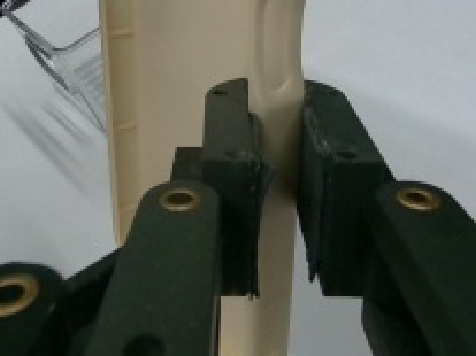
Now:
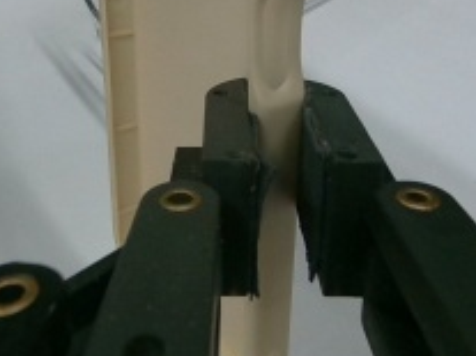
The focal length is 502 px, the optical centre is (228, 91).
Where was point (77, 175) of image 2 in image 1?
[44, 226]
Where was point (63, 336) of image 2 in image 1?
on the gripper
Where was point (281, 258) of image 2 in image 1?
on the gripper
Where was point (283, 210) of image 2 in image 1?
on the gripper
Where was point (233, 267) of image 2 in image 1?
on the gripper
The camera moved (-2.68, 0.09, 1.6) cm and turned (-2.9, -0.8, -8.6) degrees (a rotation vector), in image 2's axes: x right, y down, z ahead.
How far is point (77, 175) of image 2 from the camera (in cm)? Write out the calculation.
Match in image 1: (44, 226)
Lens distortion: small
Without the rotation = (44, 226) rotated by (2.9, 0.8, 8.6) degrees = (38, 171)
Parallax in x = 38 − 77 = -39 px
Pixels from centre = 38 − 228 = -190 px
Depth = (focal length × move right − pixels from centre × move ahead) ÷ parallax = (502 × (-2.68) − (-190) × 1.6) ÷ (-39) = (-1345.36 − (-304)) ÷ (-39) = -1041.36 ÷ (-39) = 26.7 cm
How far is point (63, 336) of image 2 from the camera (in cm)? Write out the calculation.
Match in image 1: it moves with the camera, so can't triangulate
Depth ≈ 5.7 cm
